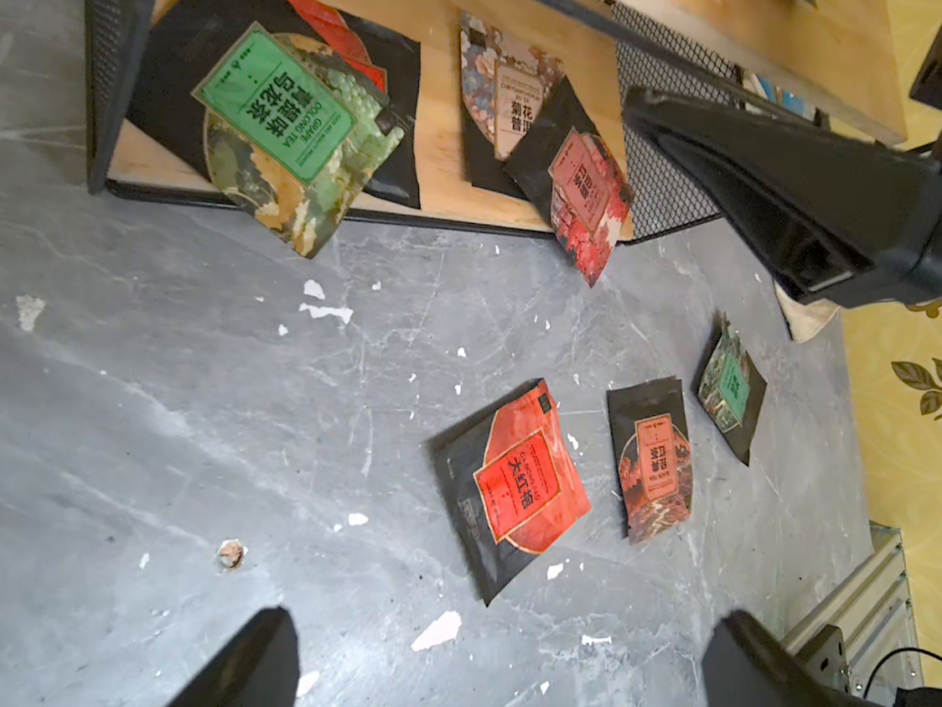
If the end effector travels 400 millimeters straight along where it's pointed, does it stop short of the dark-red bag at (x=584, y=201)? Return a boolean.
False

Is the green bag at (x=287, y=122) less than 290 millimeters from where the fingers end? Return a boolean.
True

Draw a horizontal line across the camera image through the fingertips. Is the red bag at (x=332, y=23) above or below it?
Above

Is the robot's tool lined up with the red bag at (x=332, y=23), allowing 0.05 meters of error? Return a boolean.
False

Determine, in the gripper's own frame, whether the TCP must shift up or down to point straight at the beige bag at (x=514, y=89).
Up

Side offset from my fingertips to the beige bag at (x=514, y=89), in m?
0.012 meters to the right

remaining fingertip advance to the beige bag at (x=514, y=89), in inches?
Roughly 10.5 inches

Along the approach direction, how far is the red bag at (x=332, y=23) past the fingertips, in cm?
Roughly 21.0 centimeters

